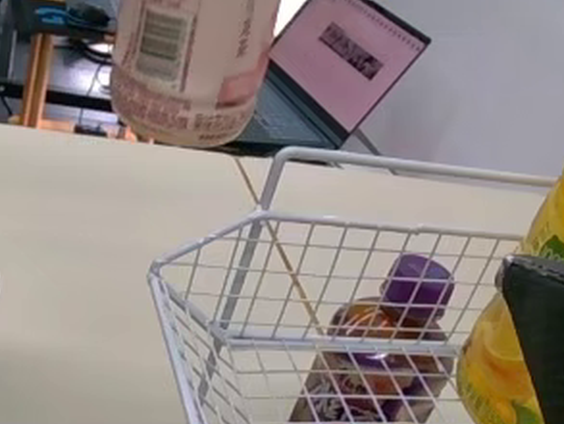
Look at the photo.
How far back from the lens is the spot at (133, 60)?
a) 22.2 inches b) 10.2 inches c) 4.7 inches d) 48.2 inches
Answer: b
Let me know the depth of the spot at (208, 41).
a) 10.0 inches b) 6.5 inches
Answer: a
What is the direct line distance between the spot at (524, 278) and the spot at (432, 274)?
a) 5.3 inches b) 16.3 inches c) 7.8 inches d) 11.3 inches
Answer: d
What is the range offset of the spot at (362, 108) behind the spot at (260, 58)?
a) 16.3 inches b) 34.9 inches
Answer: b
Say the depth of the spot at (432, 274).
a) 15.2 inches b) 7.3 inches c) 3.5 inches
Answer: a
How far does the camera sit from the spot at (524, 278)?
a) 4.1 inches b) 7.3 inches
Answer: a
